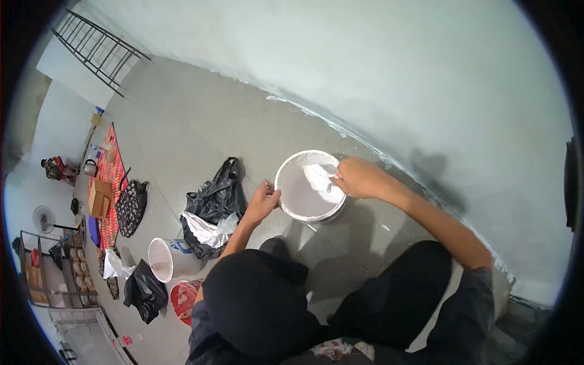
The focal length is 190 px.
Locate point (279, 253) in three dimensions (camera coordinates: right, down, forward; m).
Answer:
(-0.043, 0.224, 0.588)

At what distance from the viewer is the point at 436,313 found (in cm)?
20.2

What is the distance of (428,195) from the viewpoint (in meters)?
0.549

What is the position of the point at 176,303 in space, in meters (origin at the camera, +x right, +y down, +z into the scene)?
(-0.443, 0.449, 0.504)

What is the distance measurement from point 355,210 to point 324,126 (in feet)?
1.105

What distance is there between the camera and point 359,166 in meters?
0.301

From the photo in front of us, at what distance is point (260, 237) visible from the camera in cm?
66.2

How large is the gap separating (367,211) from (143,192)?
1.191 metres

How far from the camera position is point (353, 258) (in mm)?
580

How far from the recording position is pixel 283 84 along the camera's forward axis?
68.0cm

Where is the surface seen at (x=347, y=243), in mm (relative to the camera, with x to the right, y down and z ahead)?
(186, 194, 593)

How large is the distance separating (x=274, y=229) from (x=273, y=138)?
1.176ft

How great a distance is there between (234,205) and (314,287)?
41.7 cm

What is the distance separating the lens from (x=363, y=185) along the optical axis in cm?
28.7

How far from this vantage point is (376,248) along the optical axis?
0.566m

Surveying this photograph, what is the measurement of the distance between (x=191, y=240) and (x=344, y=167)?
69.0 centimetres

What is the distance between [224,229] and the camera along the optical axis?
24.24 inches

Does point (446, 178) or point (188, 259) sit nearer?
point (446, 178)

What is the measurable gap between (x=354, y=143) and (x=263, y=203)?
424 mm
